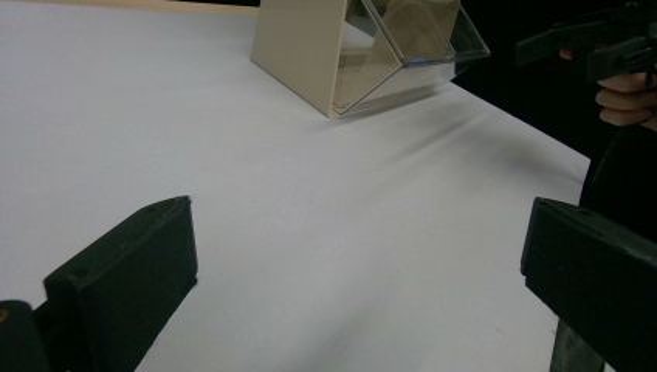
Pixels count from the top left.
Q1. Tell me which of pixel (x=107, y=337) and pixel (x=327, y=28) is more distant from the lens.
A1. Pixel (x=327, y=28) is deeper.

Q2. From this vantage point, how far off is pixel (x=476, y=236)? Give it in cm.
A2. It's 27.4cm away.

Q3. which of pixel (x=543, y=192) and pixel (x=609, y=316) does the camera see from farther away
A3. Pixel (x=543, y=192) lies farther out.

